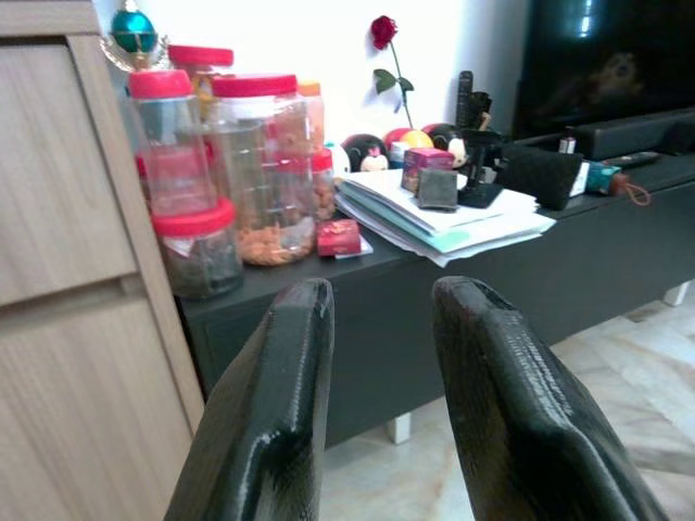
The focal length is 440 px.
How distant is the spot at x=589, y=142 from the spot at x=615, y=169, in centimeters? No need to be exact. 20 cm.
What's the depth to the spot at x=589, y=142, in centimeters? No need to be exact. 100 cm.
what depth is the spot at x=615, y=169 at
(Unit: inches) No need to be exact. 33 in.
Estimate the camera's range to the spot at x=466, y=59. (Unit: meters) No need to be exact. 1.03 m.
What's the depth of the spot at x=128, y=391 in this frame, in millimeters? 346 mm.
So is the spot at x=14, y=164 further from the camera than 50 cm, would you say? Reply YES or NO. NO.
